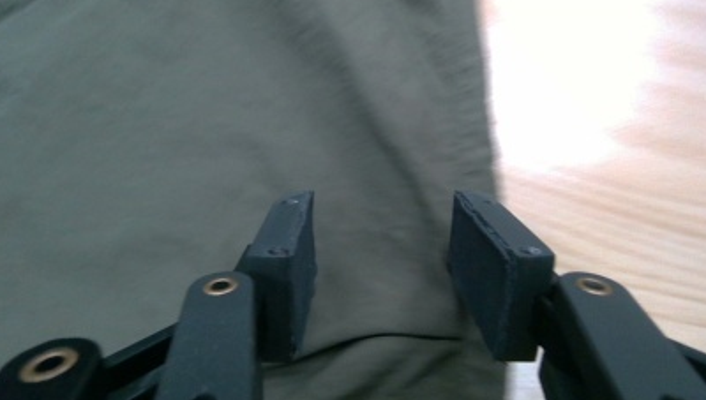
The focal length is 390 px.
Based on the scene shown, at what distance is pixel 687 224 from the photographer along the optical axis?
0.394 feet

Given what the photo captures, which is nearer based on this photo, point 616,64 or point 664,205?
point 664,205

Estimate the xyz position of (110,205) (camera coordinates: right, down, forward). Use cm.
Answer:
(-8.6, 0.2, 13.5)

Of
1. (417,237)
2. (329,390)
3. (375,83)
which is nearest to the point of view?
(329,390)

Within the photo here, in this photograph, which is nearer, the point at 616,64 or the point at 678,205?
the point at 678,205

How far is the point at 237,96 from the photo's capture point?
0.159m

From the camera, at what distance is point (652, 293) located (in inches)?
4.29

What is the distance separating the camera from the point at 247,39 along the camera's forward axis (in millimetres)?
174

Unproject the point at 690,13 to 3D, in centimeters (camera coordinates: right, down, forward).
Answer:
(15.6, -8.6, 17.6)

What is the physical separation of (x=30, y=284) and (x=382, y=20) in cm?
17.2

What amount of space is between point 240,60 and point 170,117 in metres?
0.040

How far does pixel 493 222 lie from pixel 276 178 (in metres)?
0.081

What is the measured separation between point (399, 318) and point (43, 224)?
0.126 m

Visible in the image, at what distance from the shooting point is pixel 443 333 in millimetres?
90

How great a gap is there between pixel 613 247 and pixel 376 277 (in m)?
0.073

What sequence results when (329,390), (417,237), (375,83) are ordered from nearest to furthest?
(329,390) → (417,237) → (375,83)

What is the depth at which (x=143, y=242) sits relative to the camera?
0.126 meters

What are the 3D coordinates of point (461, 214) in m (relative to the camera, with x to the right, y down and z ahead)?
(0.025, 0.003, 0.090)

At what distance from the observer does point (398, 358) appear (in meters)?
0.086

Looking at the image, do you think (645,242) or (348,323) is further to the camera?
(645,242)

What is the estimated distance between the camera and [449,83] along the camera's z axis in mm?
157

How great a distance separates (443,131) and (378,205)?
0.040 meters

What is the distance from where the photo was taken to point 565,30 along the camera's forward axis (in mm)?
175
